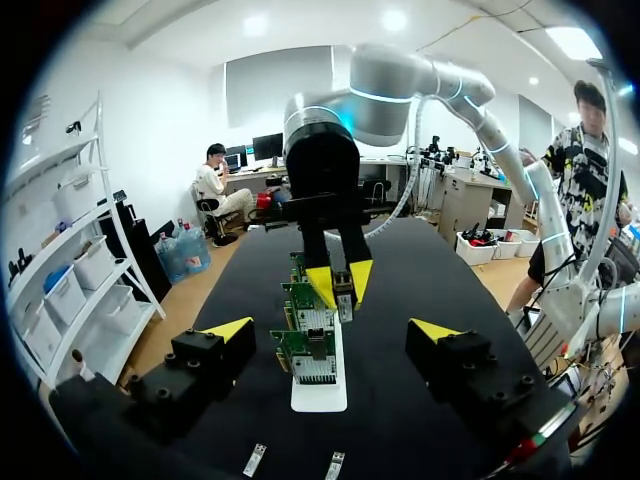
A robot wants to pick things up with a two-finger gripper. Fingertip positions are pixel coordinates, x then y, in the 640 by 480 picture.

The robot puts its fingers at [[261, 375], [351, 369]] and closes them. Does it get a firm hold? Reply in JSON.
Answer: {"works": false, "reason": "misses"}

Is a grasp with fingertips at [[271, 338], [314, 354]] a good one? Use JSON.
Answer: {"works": false, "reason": "finger_hits_object"}

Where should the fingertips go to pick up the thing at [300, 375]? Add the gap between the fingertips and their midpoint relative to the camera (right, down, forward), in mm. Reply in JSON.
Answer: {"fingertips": [[268, 348], [341, 337]], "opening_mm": 80, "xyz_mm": [-27, 106, 205]}

